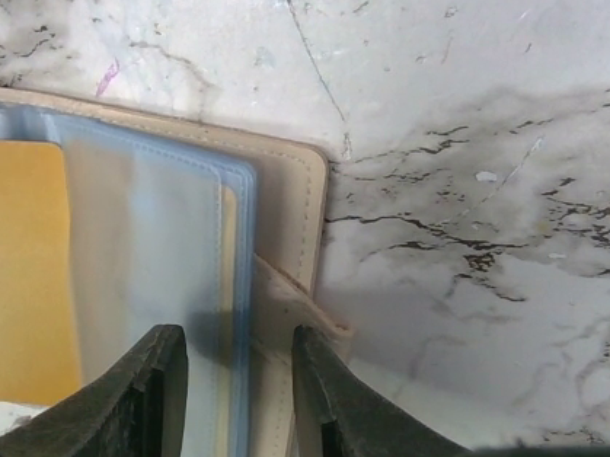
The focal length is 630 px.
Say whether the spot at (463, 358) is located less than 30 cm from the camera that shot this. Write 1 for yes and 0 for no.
1
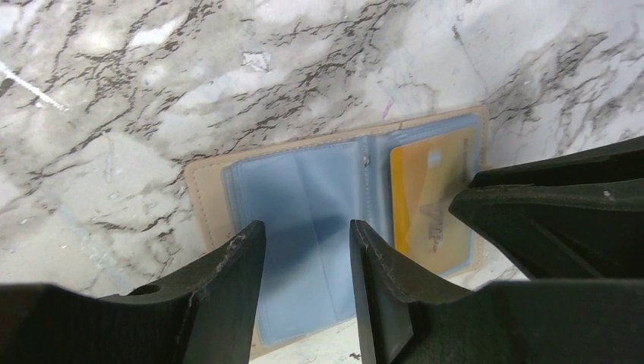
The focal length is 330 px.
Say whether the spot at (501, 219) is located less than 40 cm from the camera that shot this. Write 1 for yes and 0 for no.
1
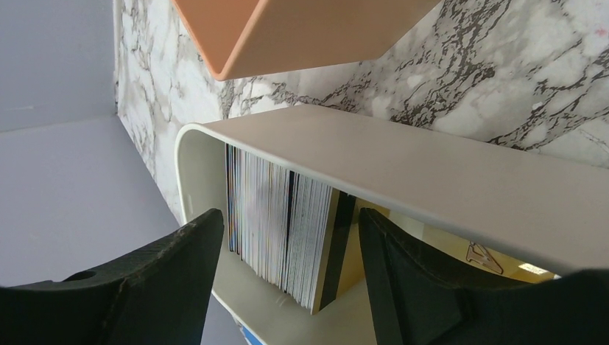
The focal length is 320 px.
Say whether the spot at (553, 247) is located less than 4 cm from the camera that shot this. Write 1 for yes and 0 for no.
0
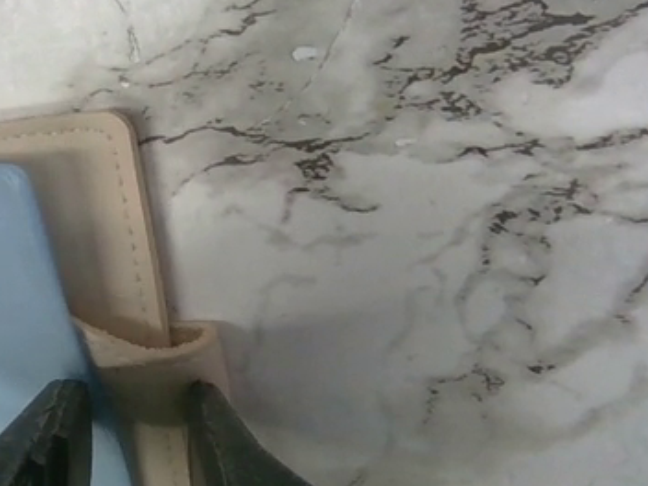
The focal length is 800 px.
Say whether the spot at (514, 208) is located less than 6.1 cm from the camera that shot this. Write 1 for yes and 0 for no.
0
